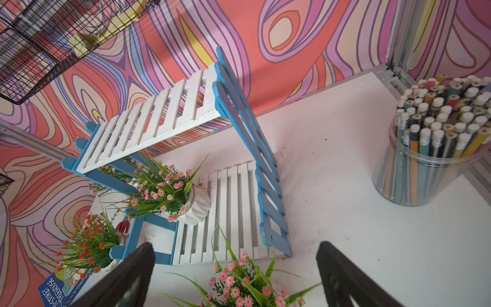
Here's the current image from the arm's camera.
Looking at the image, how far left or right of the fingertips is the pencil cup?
The horizontal offset in the image from the tool tip to the pencil cup is 0.237 m to the right.
